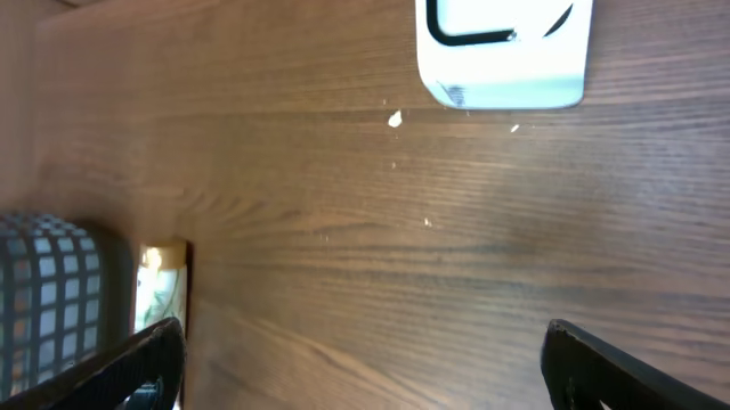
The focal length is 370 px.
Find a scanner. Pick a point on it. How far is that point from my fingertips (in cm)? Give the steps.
Where the fingertips would meet: at (360, 338), depth ~ 9.5 cm
Scanner: at (508, 51), depth ~ 19.3 cm
Forward = object depth - fingertip depth = 19.3 - 9.5 = 9.8 cm
Right of the fingertips ~ 7.7 cm
Down from the fingertips ~ -11.4 cm
Distance = sqrt(forward**2 + right**2 + down**2) = sqrt(9.8**2 + 7.7**2 + (-11.4)**2) = 16.9 cm
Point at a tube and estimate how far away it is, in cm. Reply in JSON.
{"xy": [161, 289], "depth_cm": 38.8}
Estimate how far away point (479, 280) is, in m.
0.262
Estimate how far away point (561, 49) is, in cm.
18.1
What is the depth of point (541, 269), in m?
0.242
